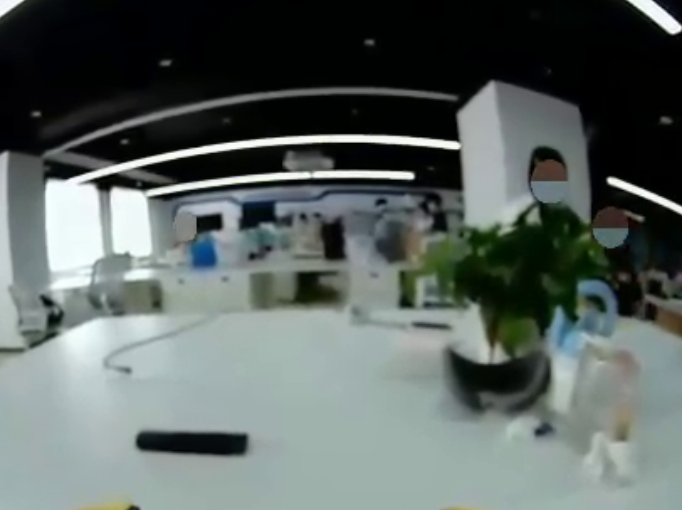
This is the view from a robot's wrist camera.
How far into the scene is the point at [252, 146], counting from the camera? Answer: Approximately 5.26 m
Determine whether the point at [264, 220] is positioned at a distance of less than 10 m from the camera. True or false? Answer: True
Calculate the distance from the point at [158, 176] to the point at [230, 487]. Answer: Approximately 5.86 m
What's the range from the camera to the point at [39, 163]? Answer: Approximately 3.35 m
